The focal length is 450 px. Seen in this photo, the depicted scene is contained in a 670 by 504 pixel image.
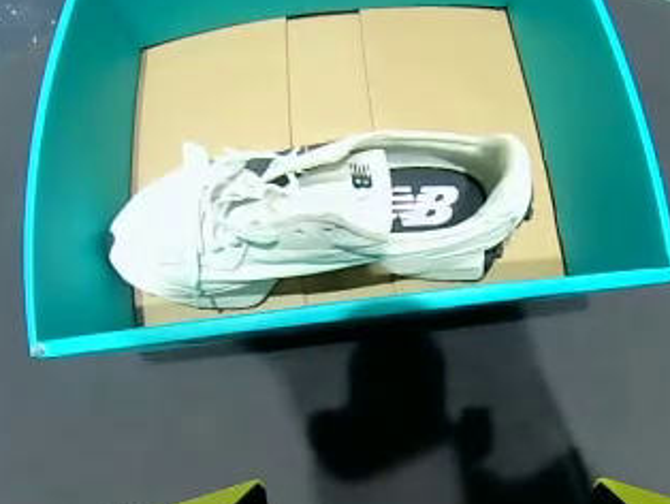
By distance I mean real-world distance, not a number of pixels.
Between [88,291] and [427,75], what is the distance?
315mm

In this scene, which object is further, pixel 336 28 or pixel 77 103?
pixel 336 28

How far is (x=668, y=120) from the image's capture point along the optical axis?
37.0 cm

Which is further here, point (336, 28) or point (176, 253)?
point (336, 28)

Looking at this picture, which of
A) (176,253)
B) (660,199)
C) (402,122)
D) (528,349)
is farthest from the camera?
(402,122)

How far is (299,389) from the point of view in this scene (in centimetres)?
33.3

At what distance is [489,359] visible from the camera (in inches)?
13.01

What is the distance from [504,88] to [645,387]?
30.0cm

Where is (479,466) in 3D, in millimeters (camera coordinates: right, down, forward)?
(110, 169, 314)

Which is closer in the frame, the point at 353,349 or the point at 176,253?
the point at 176,253

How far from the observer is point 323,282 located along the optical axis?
1.122ft

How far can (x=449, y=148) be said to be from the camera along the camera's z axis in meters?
0.275

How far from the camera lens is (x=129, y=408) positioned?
0.336 metres

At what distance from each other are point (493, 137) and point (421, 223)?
0.081m

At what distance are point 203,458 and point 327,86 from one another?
1.048ft

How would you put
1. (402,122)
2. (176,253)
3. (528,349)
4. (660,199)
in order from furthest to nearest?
(402,122)
(528,349)
(176,253)
(660,199)

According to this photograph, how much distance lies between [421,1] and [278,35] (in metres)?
0.134

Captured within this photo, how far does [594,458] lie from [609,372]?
7.7 centimetres

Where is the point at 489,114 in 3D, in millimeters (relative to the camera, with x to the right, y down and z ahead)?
(127, -123, 363)

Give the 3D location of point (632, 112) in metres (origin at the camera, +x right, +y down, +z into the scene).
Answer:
(0.170, -0.093, 0.220)

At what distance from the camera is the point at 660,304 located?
0.332 m

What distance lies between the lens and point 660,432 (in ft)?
1.013

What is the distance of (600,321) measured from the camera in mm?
332
